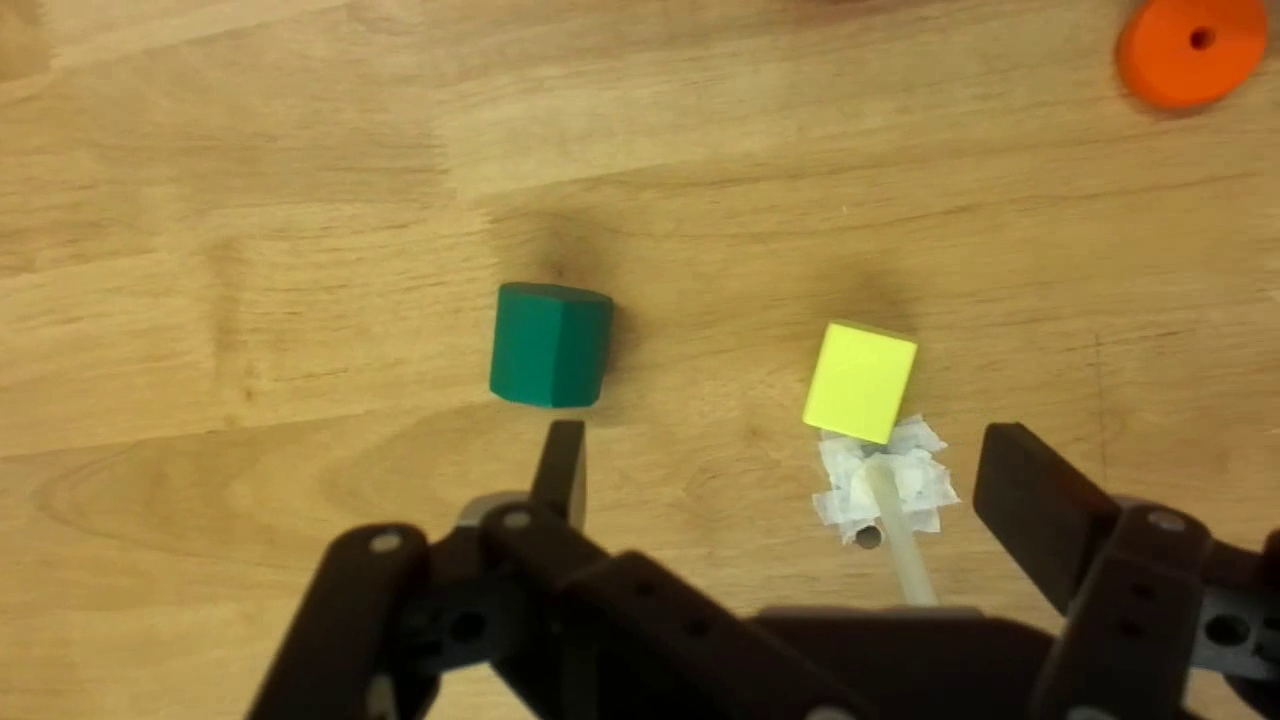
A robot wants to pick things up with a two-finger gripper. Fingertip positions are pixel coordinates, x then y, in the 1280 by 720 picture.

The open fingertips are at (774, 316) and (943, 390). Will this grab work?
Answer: Yes

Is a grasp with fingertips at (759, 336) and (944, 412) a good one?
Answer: Yes

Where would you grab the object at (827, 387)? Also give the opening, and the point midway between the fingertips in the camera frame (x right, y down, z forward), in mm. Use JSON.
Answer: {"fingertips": [[779, 353], [924, 390]], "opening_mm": 51, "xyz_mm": [72, 3, 254]}

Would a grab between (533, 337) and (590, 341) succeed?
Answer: No

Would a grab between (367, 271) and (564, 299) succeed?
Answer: No

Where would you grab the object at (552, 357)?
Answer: [[484, 328], [641, 351]]

